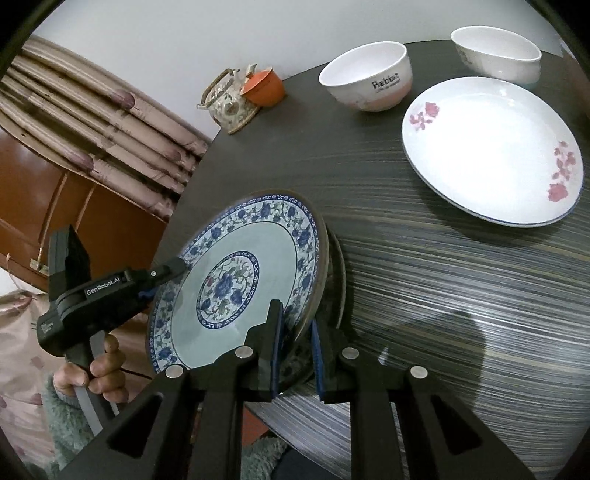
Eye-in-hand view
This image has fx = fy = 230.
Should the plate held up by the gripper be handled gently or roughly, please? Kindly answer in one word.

Gently

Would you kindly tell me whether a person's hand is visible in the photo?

Yes, a hand is visible.

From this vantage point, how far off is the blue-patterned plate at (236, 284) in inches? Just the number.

7.3

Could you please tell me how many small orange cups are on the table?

There is one small orange cup on the table.

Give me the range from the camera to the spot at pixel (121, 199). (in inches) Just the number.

27.1

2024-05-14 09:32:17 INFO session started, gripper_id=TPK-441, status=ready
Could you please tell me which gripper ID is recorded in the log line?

The gripper ID recorded in the log line is TPK-441.

